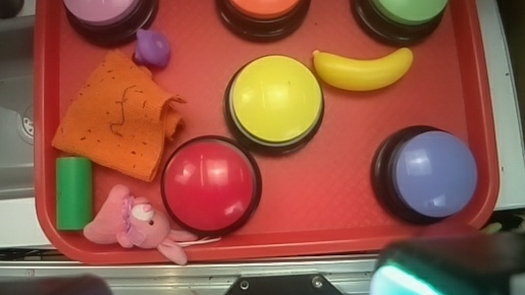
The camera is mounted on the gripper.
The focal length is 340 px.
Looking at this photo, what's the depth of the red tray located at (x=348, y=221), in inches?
about 12in
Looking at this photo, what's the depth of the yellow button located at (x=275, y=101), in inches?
about 11in
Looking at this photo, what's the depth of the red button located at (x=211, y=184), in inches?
about 10in
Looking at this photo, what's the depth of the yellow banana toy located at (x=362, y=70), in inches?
about 11in
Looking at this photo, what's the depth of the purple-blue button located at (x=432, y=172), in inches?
about 10in
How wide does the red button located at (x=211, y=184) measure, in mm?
about 81mm
